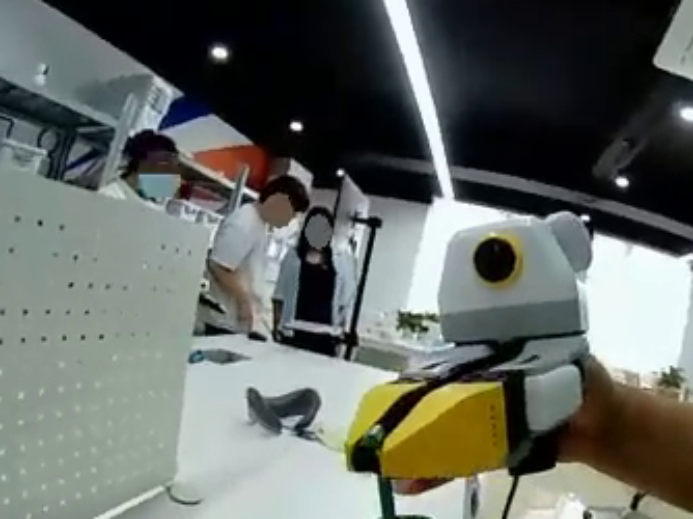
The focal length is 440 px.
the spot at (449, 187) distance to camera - 5.31 m.
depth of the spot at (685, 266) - 4.55 m.
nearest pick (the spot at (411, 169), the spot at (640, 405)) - The spot at (640, 405).
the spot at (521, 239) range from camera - 0.21 m.
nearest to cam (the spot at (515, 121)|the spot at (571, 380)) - The spot at (571, 380).
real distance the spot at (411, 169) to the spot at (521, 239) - 5.34 m.
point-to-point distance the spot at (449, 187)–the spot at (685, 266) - 3.37 m.
